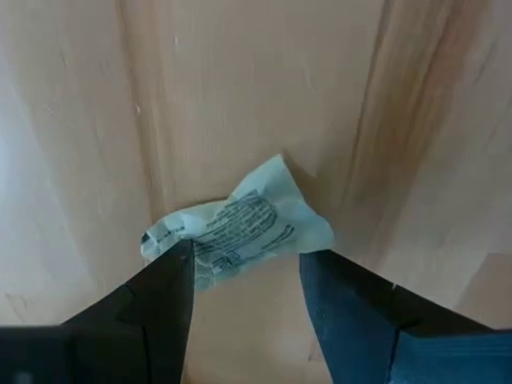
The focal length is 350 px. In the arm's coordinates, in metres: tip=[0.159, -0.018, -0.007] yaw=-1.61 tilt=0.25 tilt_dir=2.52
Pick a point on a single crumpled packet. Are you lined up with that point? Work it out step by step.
Single crumpled packet: pixel (236, 226)
Where the gripper would land: (249, 255)
Gap right in the image ≈ -0.004 m
Gap up in the image ≈ 0.013 m
Image right, in the arm's axes = (cos(yaw), sin(yaw)) = (cos(-1.61), sin(-1.61)) = (-0.039, -0.999)
Image up, in the arm's axes = (-sin(yaw), cos(yaw)) = (0.999, -0.039)
Move = gap right · image right + gap up · image up = -0.004 · (-0.039, -0.999) + 0.013 · (0.999, -0.039) = (0.013, 0.003) m
Target = tip + move = (0.159, -0.018) + (0.013, 0.003) = (0.172, -0.015) m
Distance to move = √(0.013² + 0.003²) = 0.013 m
Lined up (within 0.02 m)? 0.013 < 0.02, so yes
